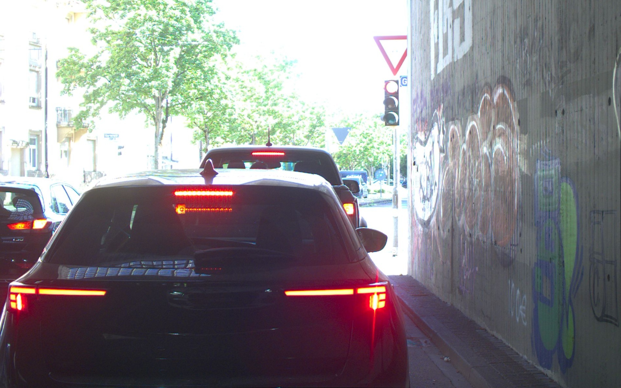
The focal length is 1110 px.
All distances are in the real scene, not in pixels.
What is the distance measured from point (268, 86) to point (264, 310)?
62.5 meters

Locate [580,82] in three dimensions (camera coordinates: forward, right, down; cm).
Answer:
(708, 173, -68)

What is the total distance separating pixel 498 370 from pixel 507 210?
167 centimetres

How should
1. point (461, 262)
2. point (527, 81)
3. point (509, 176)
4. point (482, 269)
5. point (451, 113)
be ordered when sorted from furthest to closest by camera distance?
point (451, 113) > point (461, 262) > point (482, 269) > point (509, 176) > point (527, 81)

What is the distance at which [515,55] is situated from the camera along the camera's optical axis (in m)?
9.07

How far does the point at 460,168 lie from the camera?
11979 millimetres

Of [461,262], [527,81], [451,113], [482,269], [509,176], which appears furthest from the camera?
[451,113]

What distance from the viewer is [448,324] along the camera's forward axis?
10871 millimetres

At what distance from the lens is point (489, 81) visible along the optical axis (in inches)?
405

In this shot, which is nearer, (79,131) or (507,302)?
(507,302)

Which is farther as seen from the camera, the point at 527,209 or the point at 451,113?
the point at 451,113

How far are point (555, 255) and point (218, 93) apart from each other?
53645mm

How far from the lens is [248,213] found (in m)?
4.70

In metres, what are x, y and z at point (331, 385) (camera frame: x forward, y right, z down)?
(4.31, 0.09, 0.76)

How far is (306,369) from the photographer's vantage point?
169 inches

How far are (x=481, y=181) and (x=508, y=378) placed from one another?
10.2 feet

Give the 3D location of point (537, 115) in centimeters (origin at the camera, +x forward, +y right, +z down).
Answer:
(829, 172, -56)

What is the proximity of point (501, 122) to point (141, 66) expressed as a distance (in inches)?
2030

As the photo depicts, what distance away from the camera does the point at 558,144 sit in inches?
301

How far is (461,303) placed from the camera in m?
11.9

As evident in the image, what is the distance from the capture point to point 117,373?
430 cm

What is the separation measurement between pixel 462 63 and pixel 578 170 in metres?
4.77
